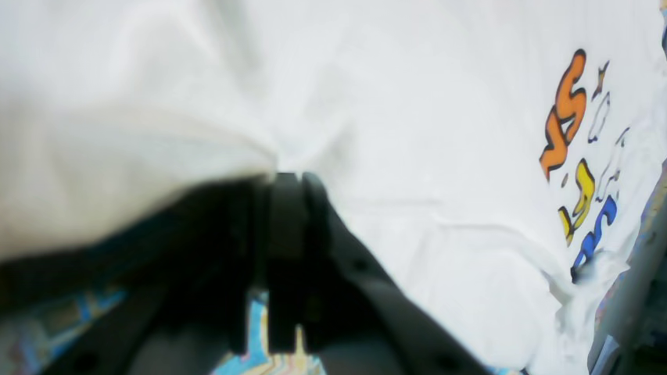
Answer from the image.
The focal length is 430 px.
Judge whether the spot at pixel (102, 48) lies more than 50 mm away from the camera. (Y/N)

Y

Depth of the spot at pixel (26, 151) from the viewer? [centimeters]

7.2 cm

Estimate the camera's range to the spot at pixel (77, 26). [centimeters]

7.5 cm

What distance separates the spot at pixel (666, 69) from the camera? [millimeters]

469 mm

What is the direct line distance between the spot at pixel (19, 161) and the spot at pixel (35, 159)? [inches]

0.1 in

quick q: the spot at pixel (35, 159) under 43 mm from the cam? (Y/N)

N

